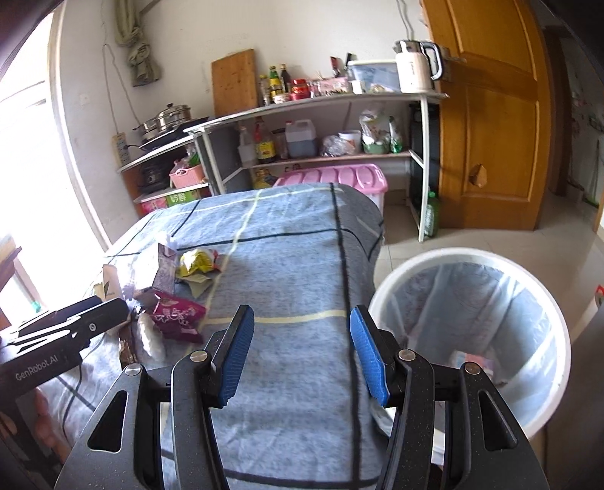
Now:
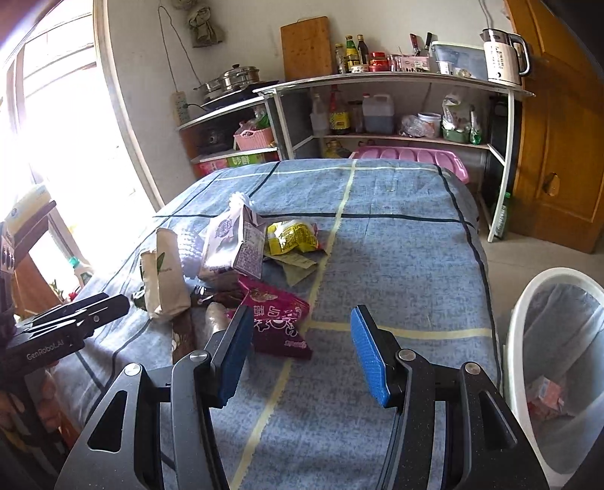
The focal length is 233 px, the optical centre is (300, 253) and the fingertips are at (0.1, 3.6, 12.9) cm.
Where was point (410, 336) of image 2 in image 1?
[273, 321]
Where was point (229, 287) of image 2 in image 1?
[153, 302]
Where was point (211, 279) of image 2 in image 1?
[141, 298]
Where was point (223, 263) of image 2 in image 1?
[147, 285]
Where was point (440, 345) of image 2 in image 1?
[297, 326]
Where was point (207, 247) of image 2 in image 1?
[138, 275]
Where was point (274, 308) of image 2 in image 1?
[175, 309]
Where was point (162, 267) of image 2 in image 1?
[108, 292]
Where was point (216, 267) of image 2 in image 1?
[142, 288]
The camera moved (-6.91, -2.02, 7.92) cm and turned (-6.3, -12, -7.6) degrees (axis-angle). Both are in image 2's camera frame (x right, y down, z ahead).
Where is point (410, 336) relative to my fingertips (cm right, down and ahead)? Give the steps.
Same point in image 1: (273, 321)
Lens distortion: too large to triangulate
Depth ≈ 15.1 cm
Right of the camera ≈ 8.1 cm
Down from the camera ≈ 6.1 cm
Offset = (right, down, depth) - fingertips = (8.1, 6.1, 15.1) - (0.1, 3.6, 12.9) = (8.0, 2.5, 2.2) cm
Would closing now pinch that exact spot? no
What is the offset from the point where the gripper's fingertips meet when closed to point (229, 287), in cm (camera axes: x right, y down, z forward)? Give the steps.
Same point in image 1: (153, 302)
Lens distortion: too large to triangulate
Depth ≈ 21.9 cm
Right of the camera ≈ -7.0 cm
Down from the camera ≈ 3.3 cm
Offset = (right, down, depth) - fingertips = (-7.0, 3.3, 21.9) - (0.1, 3.6, 12.9) = (-7.1, -0.3, 9.0) cm
Would closing now pinch that exact spot? no
